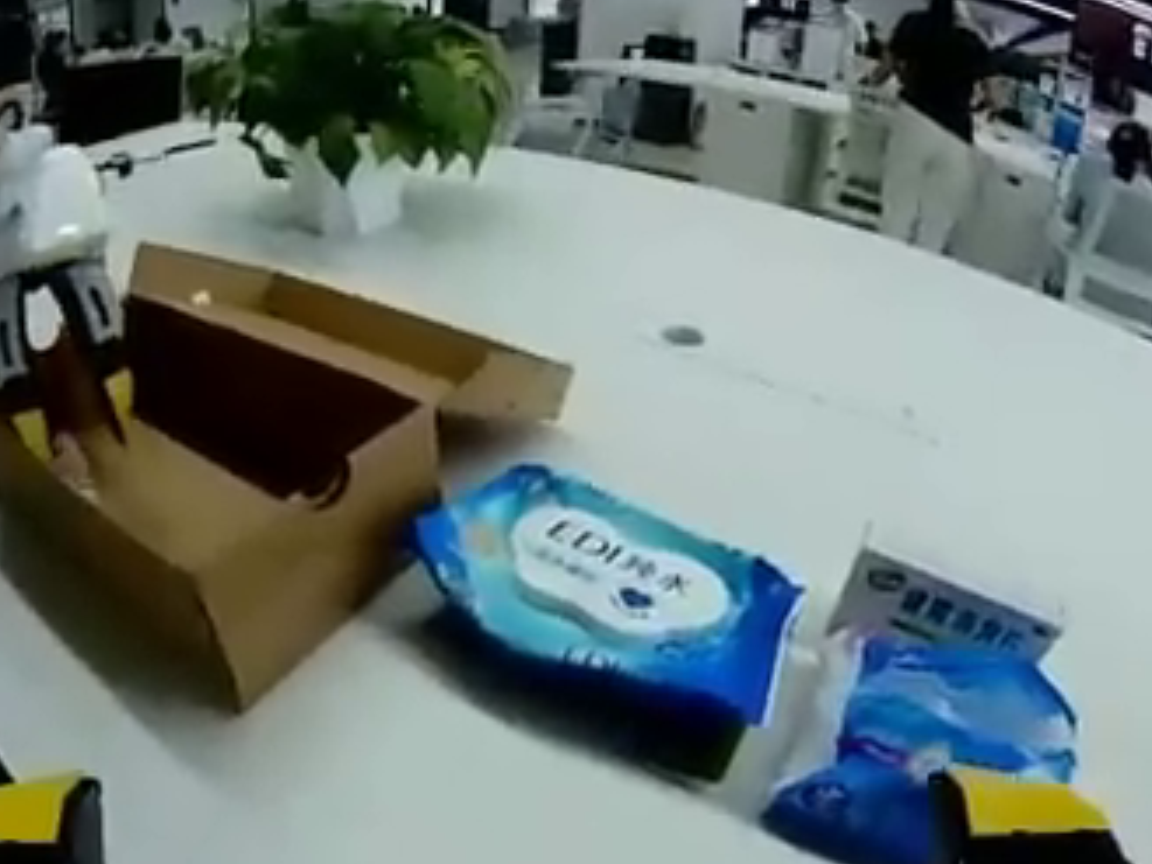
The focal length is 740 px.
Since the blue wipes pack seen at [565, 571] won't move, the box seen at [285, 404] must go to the right in the image to meet it.
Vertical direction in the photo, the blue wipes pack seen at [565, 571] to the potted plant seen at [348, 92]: up.
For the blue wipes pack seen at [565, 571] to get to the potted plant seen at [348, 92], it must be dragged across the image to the left.
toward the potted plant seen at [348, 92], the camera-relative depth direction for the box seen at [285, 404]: farther
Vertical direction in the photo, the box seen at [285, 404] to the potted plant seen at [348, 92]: up.
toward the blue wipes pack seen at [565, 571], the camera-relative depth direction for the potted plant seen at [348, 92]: closer
